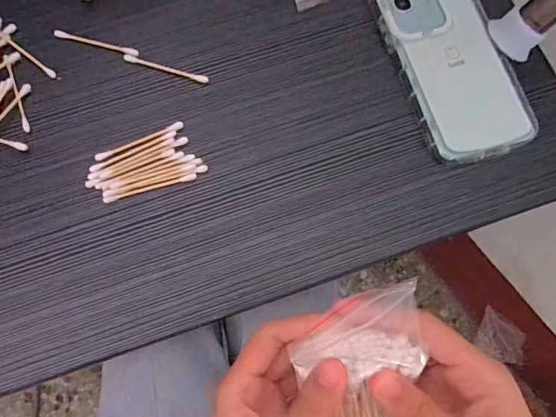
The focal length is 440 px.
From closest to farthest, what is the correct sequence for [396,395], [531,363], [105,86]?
1. [396,395]
2. [105,86]
3. [531,363]

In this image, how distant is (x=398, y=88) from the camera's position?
366mm

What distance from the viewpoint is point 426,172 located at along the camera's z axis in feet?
1.149

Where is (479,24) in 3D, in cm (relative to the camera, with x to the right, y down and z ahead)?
(15.1, -14.0, 37.9)

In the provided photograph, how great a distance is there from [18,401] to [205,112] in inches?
25.55

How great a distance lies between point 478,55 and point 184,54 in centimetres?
22.6

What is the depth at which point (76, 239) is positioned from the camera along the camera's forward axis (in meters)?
0.295

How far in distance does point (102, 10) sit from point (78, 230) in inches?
7.30

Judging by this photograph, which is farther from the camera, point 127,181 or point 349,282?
point 349,282

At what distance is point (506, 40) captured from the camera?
37.9 centimetres

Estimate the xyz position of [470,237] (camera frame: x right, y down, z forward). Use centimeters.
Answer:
(27.7, 4.6, 70.1)

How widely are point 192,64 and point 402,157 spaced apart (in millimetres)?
176

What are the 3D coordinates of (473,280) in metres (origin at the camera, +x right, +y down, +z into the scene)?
(0.307, 0.118, 0.758)

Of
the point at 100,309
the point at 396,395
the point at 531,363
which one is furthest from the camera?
the point at 531,363

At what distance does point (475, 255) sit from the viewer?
0.719m

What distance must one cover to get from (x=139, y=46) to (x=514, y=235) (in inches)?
21.15

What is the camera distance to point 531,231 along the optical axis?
0.612 metres

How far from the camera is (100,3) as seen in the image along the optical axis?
354mm

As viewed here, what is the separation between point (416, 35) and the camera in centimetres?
37.0

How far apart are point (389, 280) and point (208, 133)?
59.9cm

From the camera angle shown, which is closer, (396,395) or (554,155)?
(396,395)

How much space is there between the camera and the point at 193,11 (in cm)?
37.0

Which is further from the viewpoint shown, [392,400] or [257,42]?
[257,42]
